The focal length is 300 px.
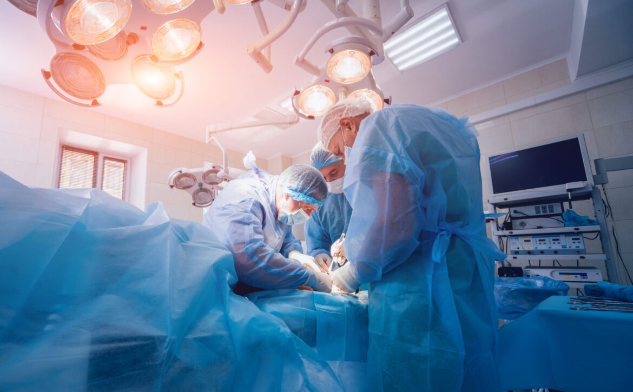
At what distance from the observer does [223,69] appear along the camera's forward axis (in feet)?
9.96

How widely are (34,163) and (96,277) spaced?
359 cm

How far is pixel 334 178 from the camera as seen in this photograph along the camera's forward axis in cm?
190

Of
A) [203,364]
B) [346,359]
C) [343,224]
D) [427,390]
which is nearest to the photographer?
[203,364]

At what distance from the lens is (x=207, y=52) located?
277 cm

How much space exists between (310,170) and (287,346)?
0.85 metres

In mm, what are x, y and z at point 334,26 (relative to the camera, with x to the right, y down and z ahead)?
(86, -828, 1452)

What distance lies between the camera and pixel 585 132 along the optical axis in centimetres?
283

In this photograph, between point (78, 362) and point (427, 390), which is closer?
point (78, 362)

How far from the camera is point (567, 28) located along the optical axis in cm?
267

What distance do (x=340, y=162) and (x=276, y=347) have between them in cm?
138

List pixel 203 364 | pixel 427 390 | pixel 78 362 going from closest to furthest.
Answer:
1. pixel 78 362
2. pixel 203 364
3. pixel 427 390

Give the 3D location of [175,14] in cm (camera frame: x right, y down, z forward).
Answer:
(-61, -79, 129)

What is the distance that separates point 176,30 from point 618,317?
1.90 metres

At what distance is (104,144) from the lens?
374 centimetres

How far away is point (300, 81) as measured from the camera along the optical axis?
3.26 m

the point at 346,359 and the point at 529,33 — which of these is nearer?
the point at 346,359

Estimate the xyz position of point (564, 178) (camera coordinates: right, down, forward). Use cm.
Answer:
(199, -14, 238)

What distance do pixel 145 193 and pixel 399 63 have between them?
134 inches

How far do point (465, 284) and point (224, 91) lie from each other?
10.8 ft

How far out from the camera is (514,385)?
86 centimetres

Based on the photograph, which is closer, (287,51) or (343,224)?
(343,224)

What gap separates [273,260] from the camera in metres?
1.05
